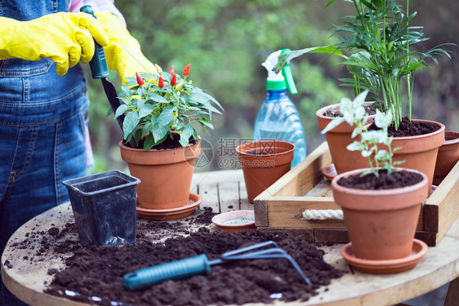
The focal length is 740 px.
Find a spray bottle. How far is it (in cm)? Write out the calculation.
Position in the image: (280, 110)
Edges: (271, 53), (291, 166)
Apparent size = √((291 − 271)² + (166 − 53)²) = 115 px
True size ≈ 26.8 cm
Distance from the camera = focal length × true size / apparent size = 740 × 26.8 / 115 = 172.5 cm
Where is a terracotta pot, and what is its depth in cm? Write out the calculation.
Position in the image: (381, 217)
Edges: (335, 201), (416, 224)
Apparent size = √((416 − 335)² + (224 − 201)²) = 84 px
True size ≈ 12.4 cm
Distance from the camera = focal length × true size / apparent size = 740 × 12.4 / 84 = 109.2 cm
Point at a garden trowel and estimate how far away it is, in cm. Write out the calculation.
Position in the image: (103, 72)
Edges: (83, 6), (121, 129)
Apparent size = √((121 − 83)² + (129 − 6)²) = 129 px
True size ≈ 25.0 cm
Distance from the camera = focal length × true size / apparent size = 740 × 25.0 / 129 = 143.4 cm
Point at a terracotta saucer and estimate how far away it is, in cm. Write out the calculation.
Position in the image: (385, 263)
Edges: (347, 262), (423, 256)
Apparent size = √((423 − 347)² + (262 − 256)²) = 76 px
True size ≈ 11.4 cm
Distance from the camera = focal length × true size / apparent size = 740 × 11.4 / 76 = 111.0 cm
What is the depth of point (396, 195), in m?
1.073
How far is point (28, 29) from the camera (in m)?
1.450
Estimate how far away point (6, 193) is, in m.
1.625
